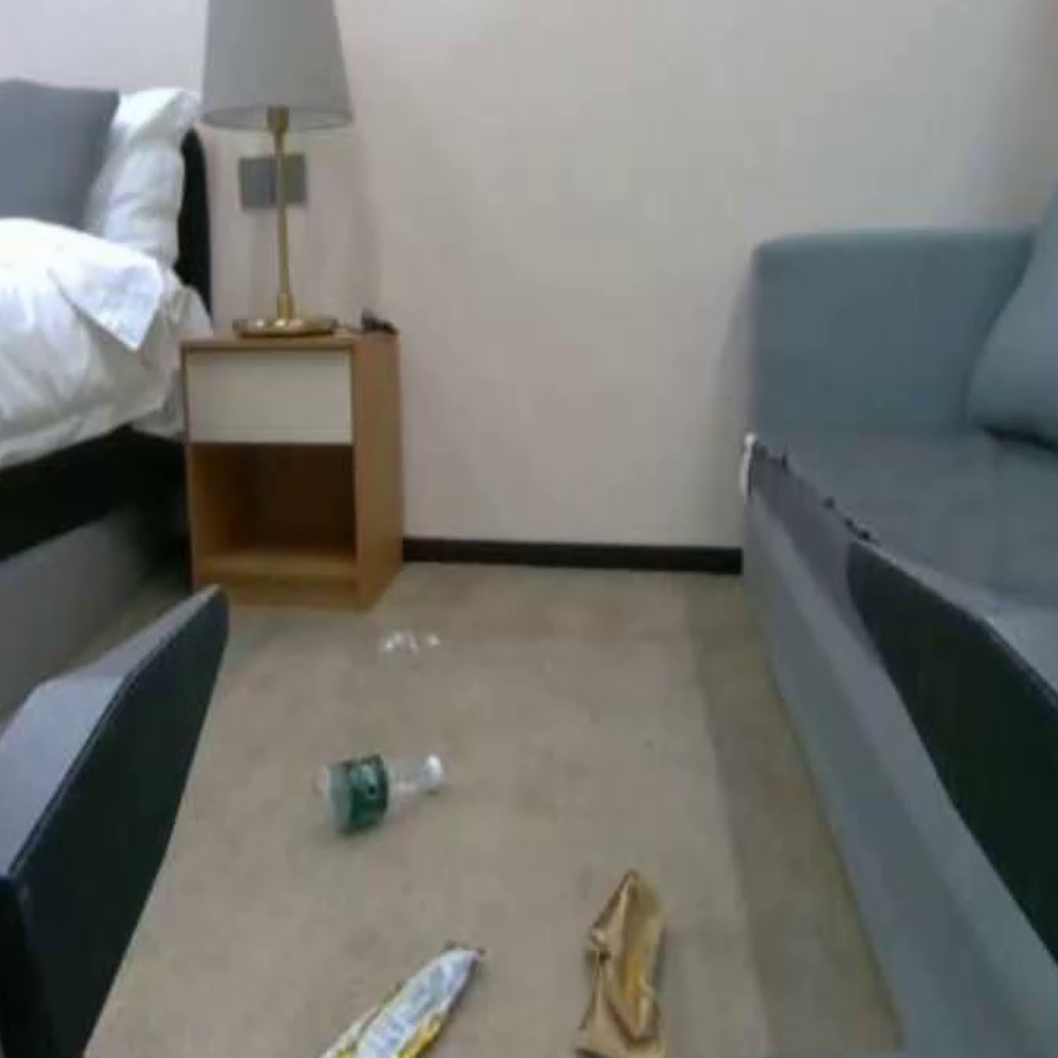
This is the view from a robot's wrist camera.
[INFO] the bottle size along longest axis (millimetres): 166
